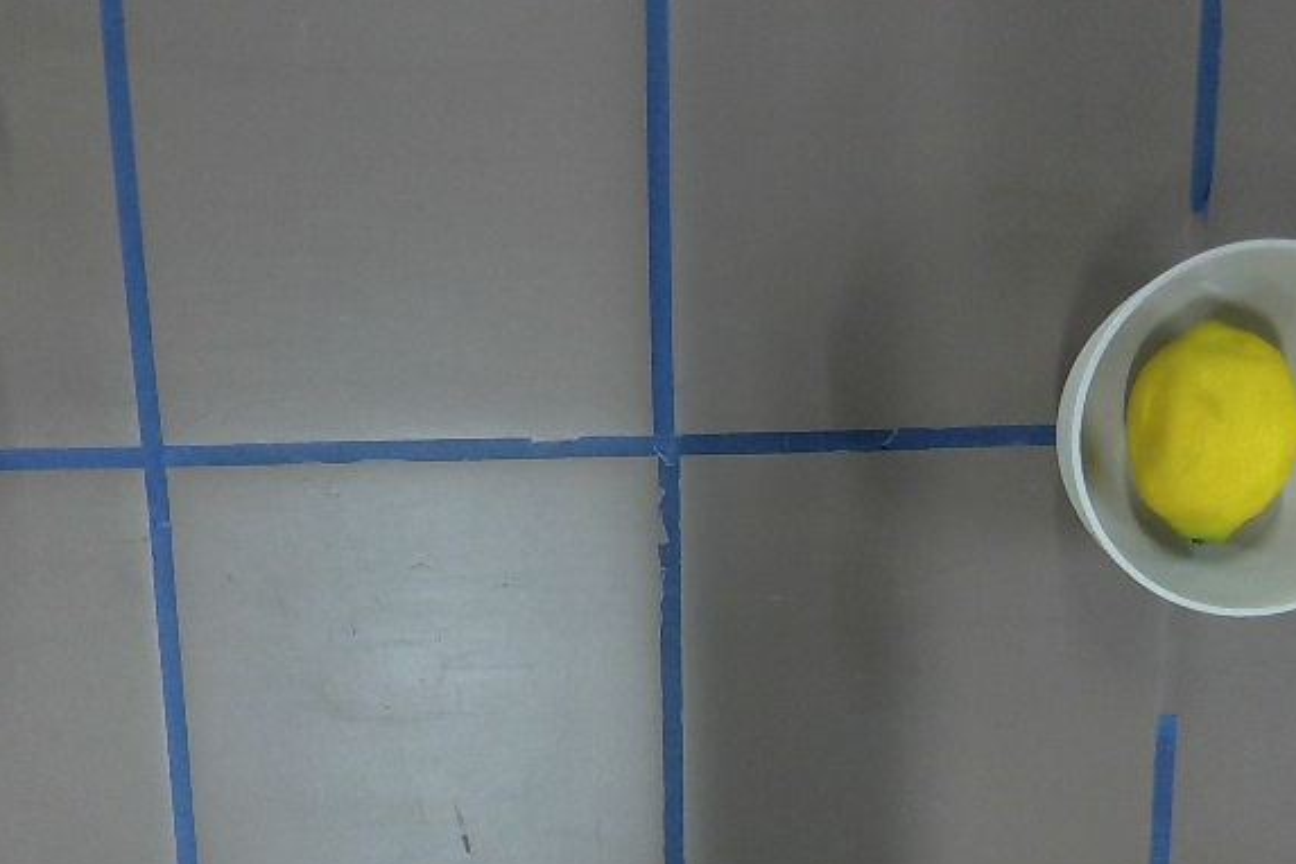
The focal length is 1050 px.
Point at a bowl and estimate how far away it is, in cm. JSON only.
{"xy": [1263, 584], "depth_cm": 44.9}
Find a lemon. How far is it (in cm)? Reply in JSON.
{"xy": [1211, 433], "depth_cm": 43.2}
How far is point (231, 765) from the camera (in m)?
0.515
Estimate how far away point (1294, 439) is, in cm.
43.8
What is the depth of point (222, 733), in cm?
51.2
